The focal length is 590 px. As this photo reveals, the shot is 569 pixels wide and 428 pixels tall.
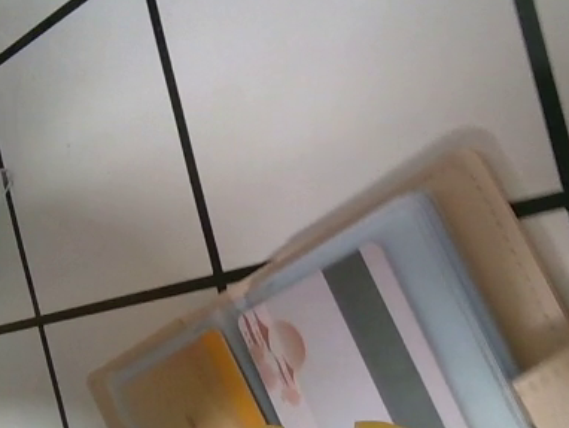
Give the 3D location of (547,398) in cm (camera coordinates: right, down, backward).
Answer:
(5.5, 3.9, -11.9)

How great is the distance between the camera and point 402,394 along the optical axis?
0.140 metres

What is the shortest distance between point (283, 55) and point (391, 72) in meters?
0.031

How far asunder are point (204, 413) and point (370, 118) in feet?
0.317

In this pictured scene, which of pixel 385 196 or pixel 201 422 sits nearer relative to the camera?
pixel 385 196

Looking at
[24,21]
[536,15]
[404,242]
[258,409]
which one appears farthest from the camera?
[24,21]

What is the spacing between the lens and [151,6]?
0.588ft

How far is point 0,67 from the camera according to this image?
22.9 cm

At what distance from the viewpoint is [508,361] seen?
124 mm

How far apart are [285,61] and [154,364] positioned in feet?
0.332

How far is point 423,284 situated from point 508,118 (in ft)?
0.135

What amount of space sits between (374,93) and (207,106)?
5.3cm

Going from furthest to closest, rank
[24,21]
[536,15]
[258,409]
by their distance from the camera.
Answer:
[24,21] → [258,409] → [536,15]

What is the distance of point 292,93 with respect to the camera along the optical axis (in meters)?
0.153

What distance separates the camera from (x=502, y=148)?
12.3 centimetres

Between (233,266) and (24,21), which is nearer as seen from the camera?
(233,266)

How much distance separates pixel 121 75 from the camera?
7.47 inches

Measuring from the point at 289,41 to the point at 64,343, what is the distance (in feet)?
0.475

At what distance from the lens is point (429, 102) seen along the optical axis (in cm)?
13.2

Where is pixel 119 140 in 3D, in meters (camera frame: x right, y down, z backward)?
(-0.053, -0.023, -0.193)

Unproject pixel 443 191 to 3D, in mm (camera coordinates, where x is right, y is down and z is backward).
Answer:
(36, -5, -132)

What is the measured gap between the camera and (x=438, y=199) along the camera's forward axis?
132mm

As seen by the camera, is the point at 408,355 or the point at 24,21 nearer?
the point at 408,355
